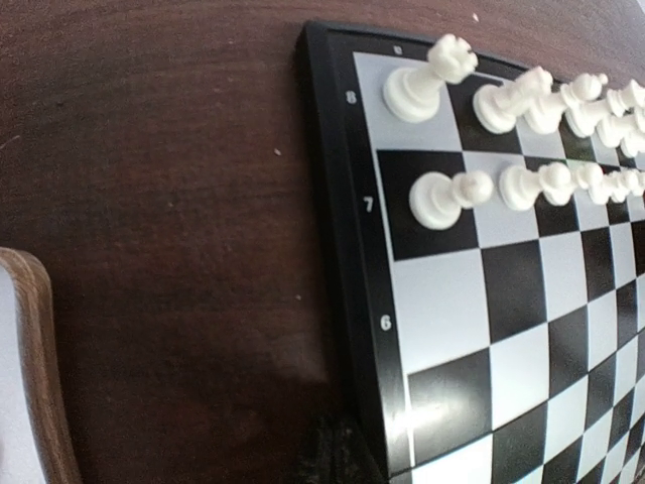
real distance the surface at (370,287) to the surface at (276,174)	0.043 meters
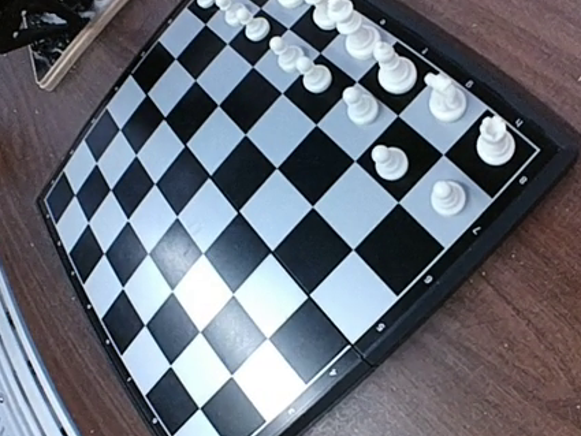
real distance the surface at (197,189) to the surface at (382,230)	0.116 meters
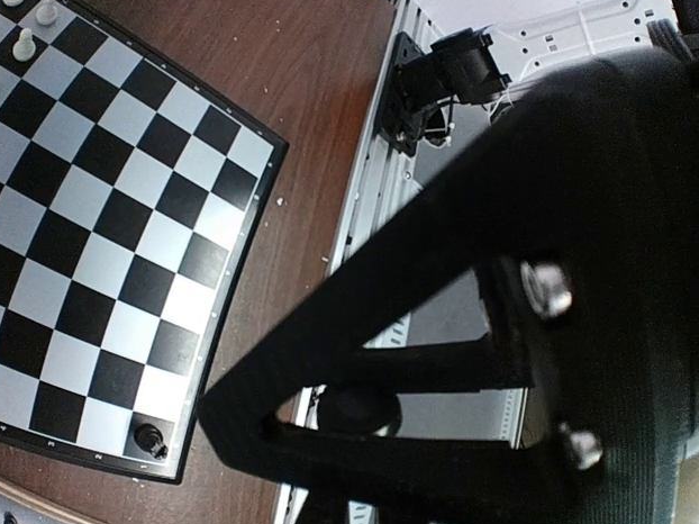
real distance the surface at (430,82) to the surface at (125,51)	0.341 meters
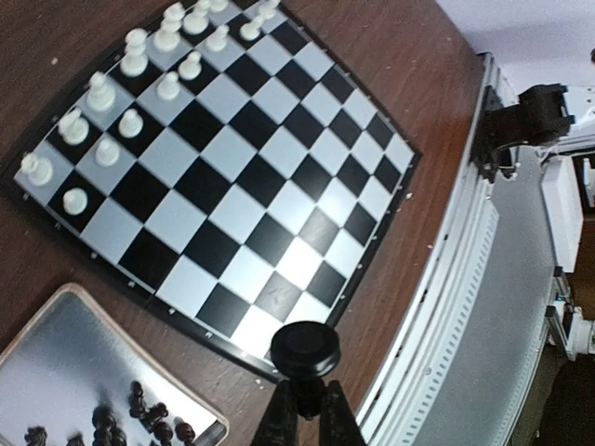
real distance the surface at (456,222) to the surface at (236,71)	0.327 meters
